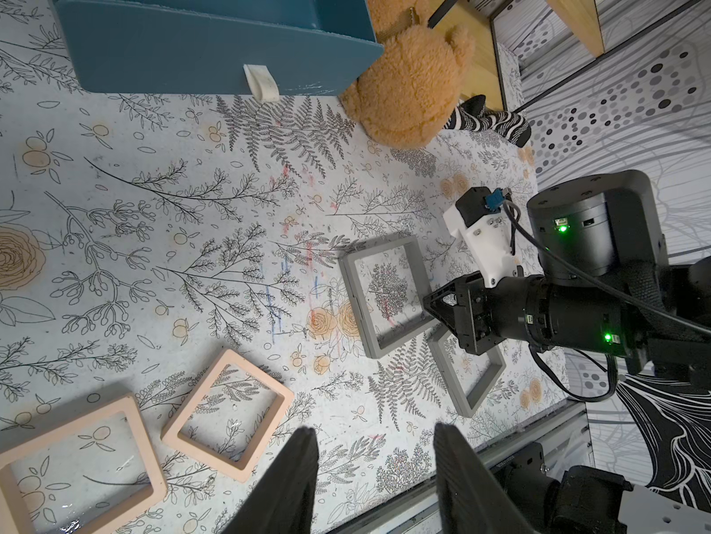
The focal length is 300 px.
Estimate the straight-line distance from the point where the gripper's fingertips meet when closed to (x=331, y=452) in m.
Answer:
0.235

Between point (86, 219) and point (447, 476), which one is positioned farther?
point (86, 219)

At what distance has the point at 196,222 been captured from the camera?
261mm

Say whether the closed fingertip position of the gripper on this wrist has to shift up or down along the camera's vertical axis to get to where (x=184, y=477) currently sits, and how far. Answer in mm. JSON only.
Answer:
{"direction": "down", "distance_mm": 97}

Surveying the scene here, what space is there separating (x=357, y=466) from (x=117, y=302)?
0.256 meters

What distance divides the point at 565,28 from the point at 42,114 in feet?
2.983

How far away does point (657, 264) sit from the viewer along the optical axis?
0.621ft

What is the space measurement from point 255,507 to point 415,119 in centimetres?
33.9

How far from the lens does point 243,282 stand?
274 mm

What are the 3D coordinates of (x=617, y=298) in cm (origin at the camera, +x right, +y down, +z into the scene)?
(19.2, 2.2, 20.8)

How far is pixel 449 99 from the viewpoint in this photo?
1.051 feet

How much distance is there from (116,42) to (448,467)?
0.740 ft

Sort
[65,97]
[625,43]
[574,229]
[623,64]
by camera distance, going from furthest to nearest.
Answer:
1. [623,64]
2. [625,43]
3. [65,97]
4. [574,229]

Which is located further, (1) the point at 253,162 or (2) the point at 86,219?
(1) the point at 253,162

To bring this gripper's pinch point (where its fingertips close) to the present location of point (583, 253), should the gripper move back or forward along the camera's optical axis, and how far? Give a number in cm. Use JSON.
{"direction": "forward", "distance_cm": 10.9}

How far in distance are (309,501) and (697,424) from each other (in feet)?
2.546

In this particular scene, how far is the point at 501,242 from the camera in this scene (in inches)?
11.93

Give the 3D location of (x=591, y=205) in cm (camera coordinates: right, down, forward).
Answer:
(16.1, -3.9, 19.5)

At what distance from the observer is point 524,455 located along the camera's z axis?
459 millimetres

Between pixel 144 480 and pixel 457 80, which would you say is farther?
pixel 457 80

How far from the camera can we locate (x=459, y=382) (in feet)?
1.355

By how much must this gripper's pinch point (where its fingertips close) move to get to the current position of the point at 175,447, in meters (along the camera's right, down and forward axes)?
(-0.131, 0.068, 0.121)

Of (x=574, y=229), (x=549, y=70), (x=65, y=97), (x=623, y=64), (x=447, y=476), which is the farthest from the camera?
(x=549, y=70)

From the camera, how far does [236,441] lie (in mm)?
252

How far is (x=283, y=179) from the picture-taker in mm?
311

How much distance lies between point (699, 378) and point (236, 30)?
1.121 feet

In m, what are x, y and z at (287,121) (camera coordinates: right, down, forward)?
(-0.071, -0.145, 0.324)
